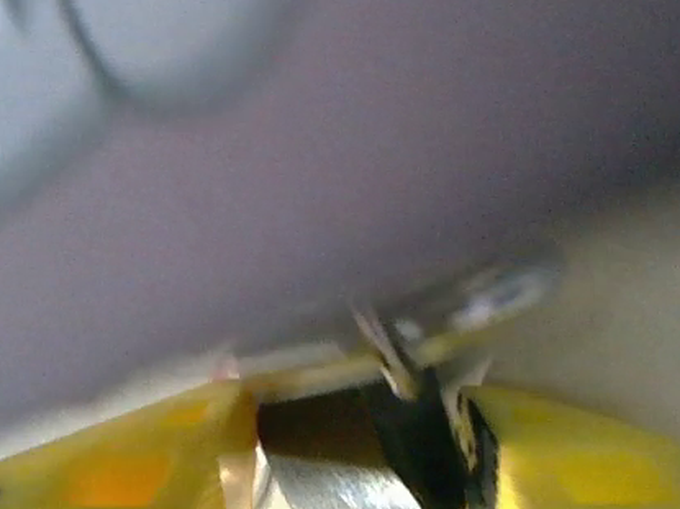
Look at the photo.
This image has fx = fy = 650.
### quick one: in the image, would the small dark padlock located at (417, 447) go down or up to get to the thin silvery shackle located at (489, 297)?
up

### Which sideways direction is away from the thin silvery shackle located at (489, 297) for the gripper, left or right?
left

